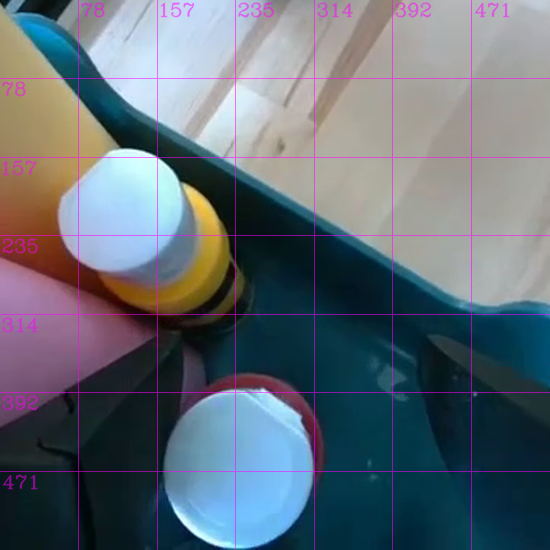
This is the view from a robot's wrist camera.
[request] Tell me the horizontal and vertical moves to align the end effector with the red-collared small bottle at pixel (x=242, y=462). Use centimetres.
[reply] Move the gripper 1.3 cm left and 0.4 cm down.
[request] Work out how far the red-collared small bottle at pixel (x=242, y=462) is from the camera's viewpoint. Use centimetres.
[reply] That's 8.7 cm.
